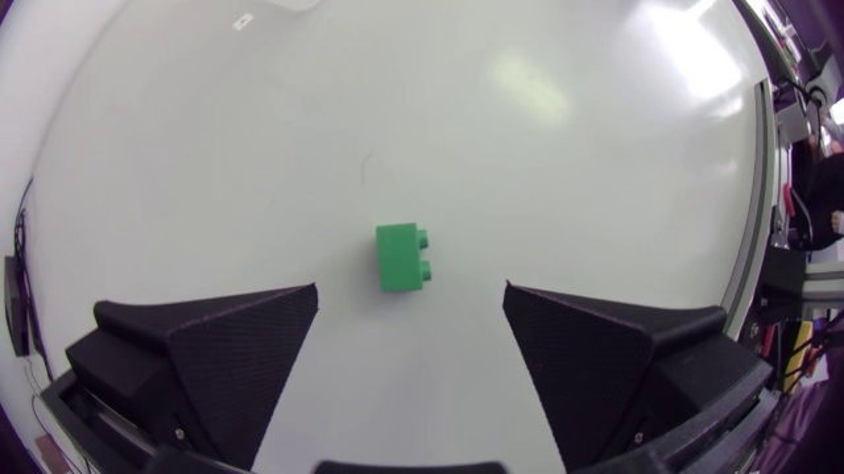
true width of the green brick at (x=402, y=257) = 0.020 meters
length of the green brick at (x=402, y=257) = 0.031 meters
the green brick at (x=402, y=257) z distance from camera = 0.137 meters
